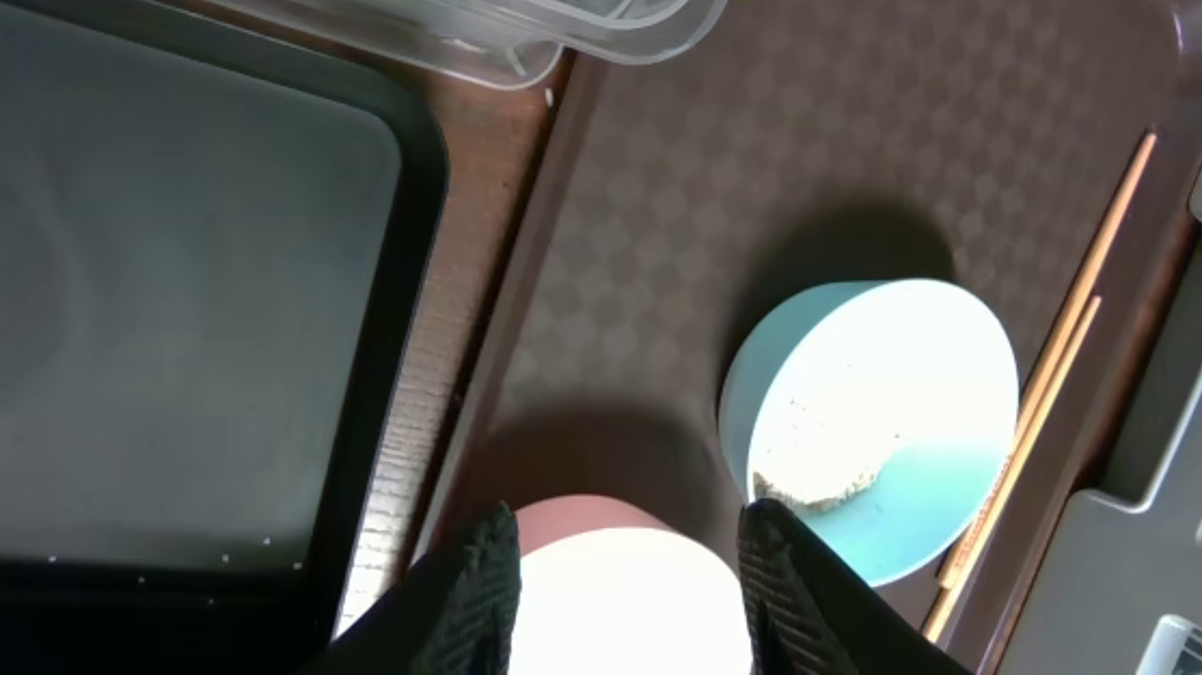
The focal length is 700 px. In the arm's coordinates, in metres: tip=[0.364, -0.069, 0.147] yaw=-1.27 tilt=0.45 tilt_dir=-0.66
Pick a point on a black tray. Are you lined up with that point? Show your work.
Black tray: at (67, 613)
Going straight down, the gripper lands at: (450, 301)
Offset right in the picture: about -0.119 m
Offset up in the picture: about -0.089 m
Picture right, in the arm's axes = (cos(yaw), sin(yaw)) = (cos(-1.27), sin(-1.27)) = (0.296, -0.955)
Picture up, in the arm's axes = (-sin(yaw), cos(yaw)) = (0.955, 0.296)
Move = offset right * picture right + offset up * picture up = -0.119 * (0.296, -0.955) + (-0.089) * (0.955, 0.296) = (-0.120, 0.087) m
Goal = tip + move = (0.364, -0.069) + (-0.120, 0.087) = (0.244, 0.018) m
Length of the move = sqrt((-0.120)^2 + 0.087^2) = 0.148 m
Lined up (within 0.02 m)? 0.148 >= 0.02, so no
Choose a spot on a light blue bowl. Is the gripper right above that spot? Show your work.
Light blue bowl: at (903, 339)
Going straight down, the gripper lands at: (450, 301)
Offset right in the picture: about 0.178 m
Offset up in the picture: about -0.025 m
Picture right, in the arm's axes = (cos(yaw), sin(yaw)) = (cos(-1.27), sin(-1.27)) = (0.296, -0.955)
Picture up, in the arm's axes = (-sin(yaw), cos(yaw)) = (0.955, 0.296)
Move = offset right * picture right + offset up * picture up = 0.178 * (0.296, -0.955) + (-0.025) * (0.955, 0.296) = (0.029, -0.177) m
Goal = tip + move = (0.364, -0.069) + (0.029, -0.177) = (0.393, -0.246) m
Length of the move = sqrt(0.029^2 + (-0.177)^2) = 0.179 m
Lined up (within 0.02 m)? 0.179 >= 0.02, so no
